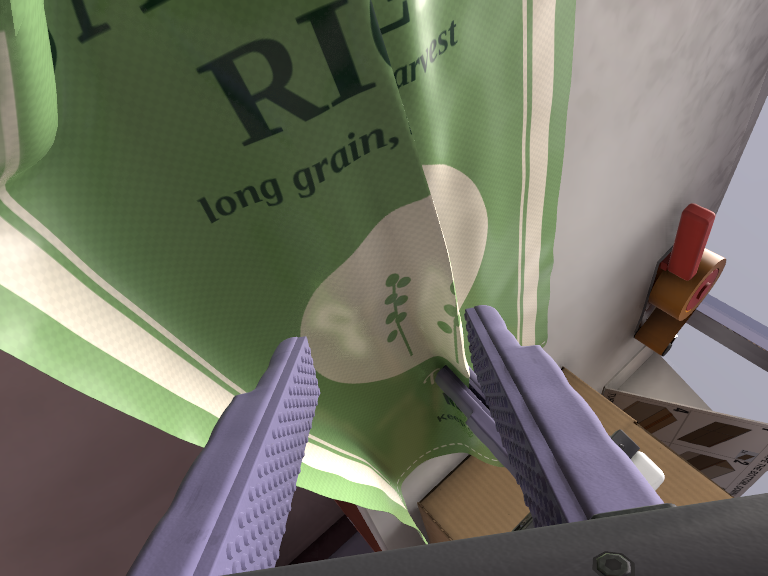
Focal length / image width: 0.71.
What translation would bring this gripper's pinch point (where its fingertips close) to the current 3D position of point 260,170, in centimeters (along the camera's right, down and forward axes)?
(-5.5, -7.4, 2.8)

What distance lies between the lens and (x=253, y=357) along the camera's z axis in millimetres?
321

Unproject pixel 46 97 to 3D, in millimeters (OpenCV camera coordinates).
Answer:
(-85, -48, 138)

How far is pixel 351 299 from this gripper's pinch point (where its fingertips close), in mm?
107

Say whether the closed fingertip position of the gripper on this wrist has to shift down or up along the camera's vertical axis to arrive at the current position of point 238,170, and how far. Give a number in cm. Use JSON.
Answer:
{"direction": "up", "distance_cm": 7.4}

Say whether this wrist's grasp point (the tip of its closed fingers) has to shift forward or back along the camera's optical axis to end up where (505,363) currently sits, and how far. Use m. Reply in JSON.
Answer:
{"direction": "back", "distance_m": 0.058}

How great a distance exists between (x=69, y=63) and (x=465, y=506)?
60.0 cm

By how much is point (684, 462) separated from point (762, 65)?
17.89 inches

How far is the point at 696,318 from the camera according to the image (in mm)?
1055

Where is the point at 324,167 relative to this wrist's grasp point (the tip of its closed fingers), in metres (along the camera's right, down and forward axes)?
(-0.028, -0.076, 0.031)

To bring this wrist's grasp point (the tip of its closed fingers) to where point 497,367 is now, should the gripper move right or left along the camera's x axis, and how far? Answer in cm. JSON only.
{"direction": "right", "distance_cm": 2.8}

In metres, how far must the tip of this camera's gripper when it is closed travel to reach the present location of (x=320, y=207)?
0.083

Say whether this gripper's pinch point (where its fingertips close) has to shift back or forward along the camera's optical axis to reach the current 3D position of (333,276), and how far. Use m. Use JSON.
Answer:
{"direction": "forward", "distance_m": 0.084}

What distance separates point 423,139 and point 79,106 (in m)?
0.170

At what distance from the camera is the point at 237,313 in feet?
0.961

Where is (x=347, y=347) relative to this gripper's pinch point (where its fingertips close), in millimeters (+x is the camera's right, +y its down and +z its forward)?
(-27, 16, 160)

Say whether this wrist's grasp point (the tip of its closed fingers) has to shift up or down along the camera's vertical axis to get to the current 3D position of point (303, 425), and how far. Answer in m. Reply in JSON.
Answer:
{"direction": "down", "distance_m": 0.019}

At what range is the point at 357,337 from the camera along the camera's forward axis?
356 millimetres

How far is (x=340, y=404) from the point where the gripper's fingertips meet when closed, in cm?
21.9

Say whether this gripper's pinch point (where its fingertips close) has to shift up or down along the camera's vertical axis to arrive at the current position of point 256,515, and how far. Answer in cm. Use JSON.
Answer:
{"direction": "down", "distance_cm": 2.5}
